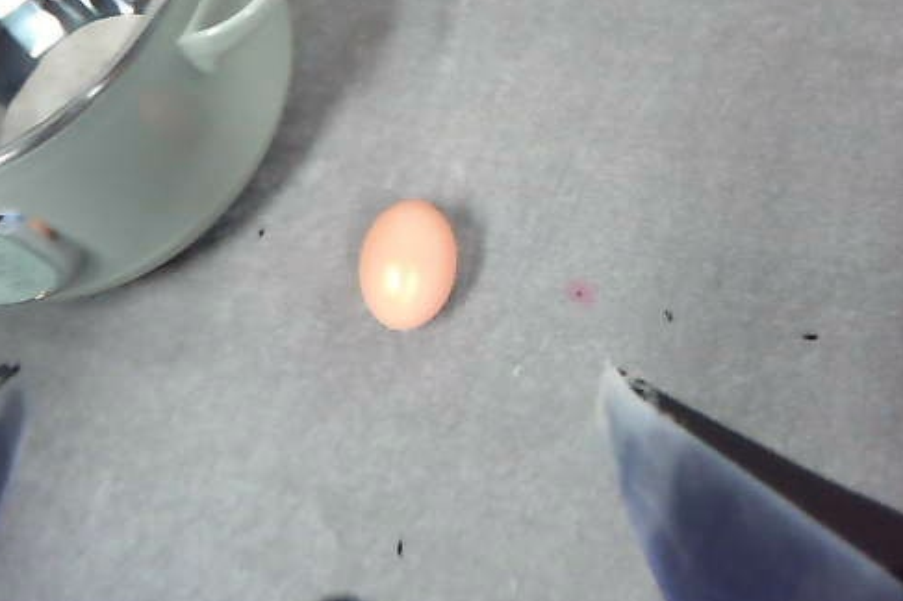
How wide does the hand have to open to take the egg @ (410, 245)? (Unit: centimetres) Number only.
4.3
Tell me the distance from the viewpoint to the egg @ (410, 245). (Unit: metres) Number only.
0.360
